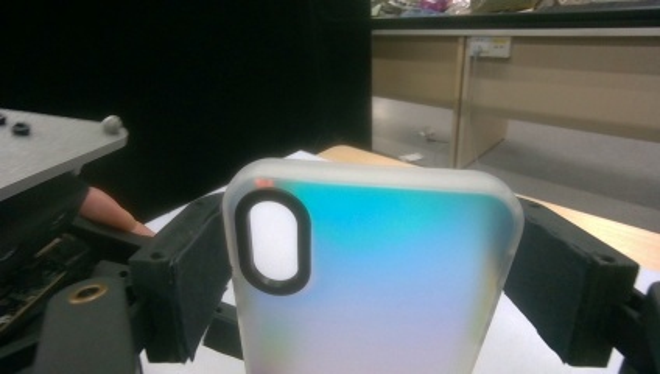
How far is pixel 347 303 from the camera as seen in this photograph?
3.21 inches

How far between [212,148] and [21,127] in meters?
1.130

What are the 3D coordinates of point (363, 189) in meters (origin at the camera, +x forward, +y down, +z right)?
(0.069, 0.000, 0.007)

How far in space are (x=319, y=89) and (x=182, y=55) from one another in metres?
0.628

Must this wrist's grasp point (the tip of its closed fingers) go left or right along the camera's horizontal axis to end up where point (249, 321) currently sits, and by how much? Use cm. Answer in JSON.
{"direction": "left", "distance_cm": 2.9}

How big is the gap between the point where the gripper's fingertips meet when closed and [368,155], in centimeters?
50.8

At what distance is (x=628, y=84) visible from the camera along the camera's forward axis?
1.181 meters

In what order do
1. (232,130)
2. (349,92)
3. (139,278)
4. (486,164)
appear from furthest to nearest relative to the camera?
(486,164), (349,92), (232,130), (139,278)

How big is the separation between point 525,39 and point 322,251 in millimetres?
1596

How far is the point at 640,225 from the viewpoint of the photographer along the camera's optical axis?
4.205 feet

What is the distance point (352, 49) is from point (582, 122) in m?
0.954

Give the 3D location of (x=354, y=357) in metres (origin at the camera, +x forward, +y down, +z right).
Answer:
(0.090, 0.045, 0.006)

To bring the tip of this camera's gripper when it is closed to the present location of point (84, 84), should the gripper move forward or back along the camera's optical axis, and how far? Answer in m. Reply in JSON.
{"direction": "forward", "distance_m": 0.722}

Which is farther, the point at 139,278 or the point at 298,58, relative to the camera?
the point at 298,58

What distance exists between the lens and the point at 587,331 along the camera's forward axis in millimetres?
69

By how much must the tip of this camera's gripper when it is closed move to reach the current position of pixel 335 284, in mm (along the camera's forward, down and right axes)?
(-33, 16, -8)

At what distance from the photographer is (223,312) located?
14.5 cm

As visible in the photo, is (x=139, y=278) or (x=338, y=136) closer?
(x=139, y=278)

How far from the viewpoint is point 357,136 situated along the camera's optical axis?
4.973 ft

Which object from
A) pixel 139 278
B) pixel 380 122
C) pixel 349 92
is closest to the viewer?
pixel 139 278

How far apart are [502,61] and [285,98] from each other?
36.76 inches

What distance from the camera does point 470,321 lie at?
0.268ft

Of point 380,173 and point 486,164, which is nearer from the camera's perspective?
point 380,173

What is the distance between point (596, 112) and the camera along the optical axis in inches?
50.38

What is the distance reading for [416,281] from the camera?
77 millimetres

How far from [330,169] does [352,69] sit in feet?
4.589

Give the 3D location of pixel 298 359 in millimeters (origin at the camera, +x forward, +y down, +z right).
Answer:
(92, 47, -9)
